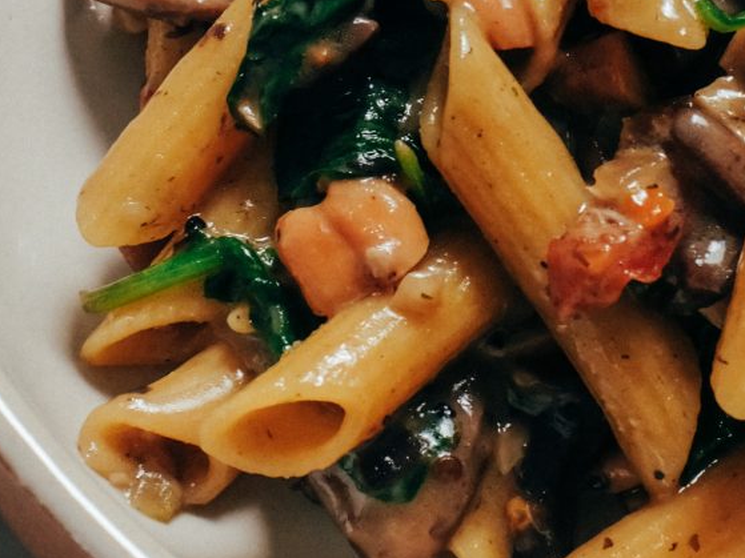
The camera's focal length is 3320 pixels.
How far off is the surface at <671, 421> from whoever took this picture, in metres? It's 0.35 m away.
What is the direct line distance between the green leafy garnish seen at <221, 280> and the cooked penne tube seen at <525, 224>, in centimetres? The distance is about 4 cm.
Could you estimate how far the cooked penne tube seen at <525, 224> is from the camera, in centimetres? 35 cm from the camera.
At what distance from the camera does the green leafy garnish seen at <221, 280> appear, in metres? 0.37 m or so.
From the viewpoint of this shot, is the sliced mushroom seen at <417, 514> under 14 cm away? no
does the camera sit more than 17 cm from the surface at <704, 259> yes
